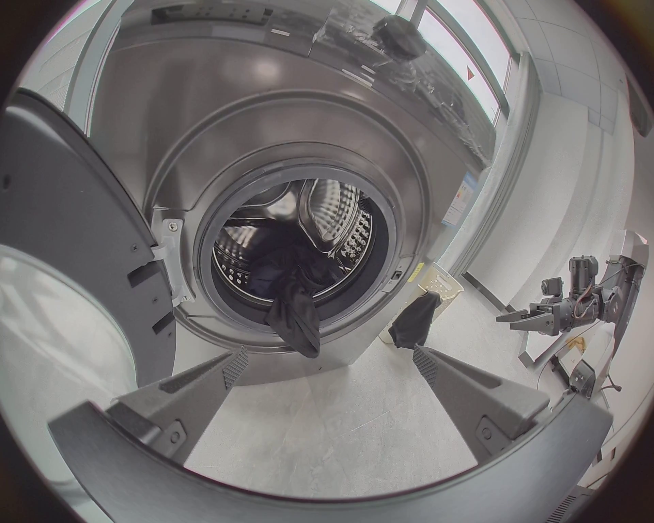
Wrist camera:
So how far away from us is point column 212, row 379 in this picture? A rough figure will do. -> The camera is 0.06 metres from point column 212, row 379.
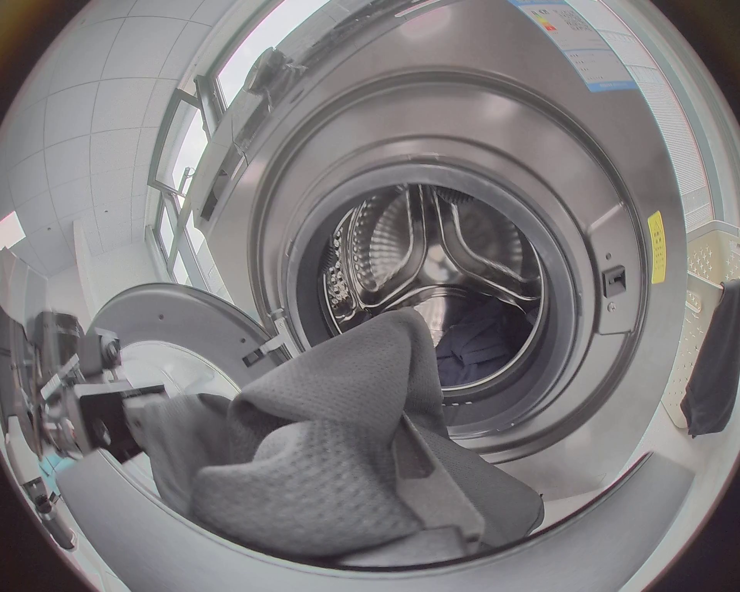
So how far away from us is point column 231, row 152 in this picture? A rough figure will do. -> The camera is 0.18 metres from point column 231, row 152.
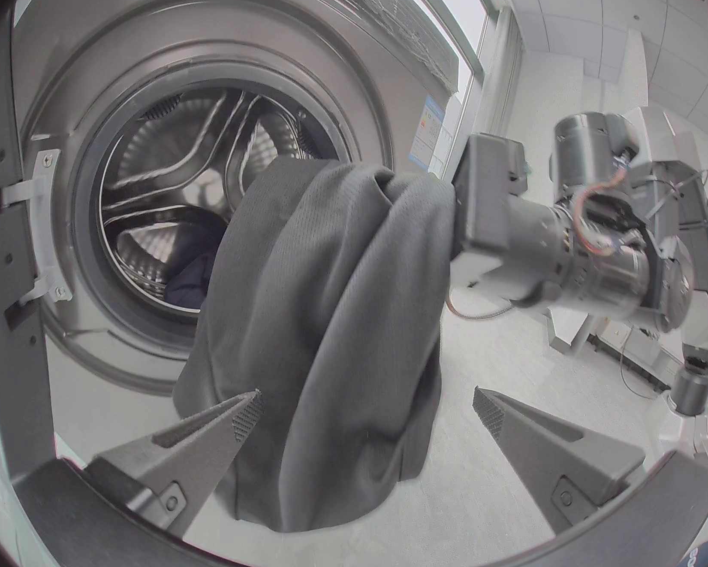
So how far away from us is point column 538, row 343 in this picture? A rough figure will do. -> The camera is 1.28 metres from point column 538, row 343.
